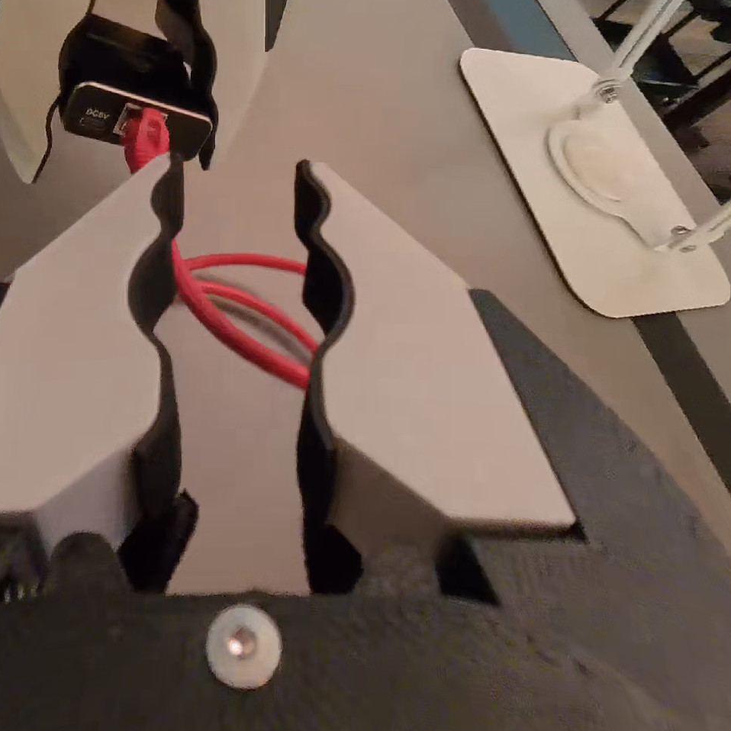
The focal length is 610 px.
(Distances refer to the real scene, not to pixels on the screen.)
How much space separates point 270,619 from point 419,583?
1.5 centimetres

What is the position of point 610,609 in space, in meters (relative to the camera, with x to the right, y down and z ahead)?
(0.021, 0.020, 0.068)

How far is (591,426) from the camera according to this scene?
0.273 ft

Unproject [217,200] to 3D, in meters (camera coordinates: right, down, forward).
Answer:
(-0.078, -0.087, 0.305)

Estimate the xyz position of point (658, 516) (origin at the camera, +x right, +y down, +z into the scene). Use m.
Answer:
(0.029, 0.014, 0.076)

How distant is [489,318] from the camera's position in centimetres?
9.5

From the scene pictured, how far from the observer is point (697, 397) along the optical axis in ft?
1.460

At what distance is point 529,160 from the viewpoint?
447 mm

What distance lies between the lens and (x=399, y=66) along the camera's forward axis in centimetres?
42.0

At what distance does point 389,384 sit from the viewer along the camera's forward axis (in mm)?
83

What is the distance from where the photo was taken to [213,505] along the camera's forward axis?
260mm

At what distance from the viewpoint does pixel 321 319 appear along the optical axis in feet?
0.360

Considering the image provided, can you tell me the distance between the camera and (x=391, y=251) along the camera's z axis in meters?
0.103
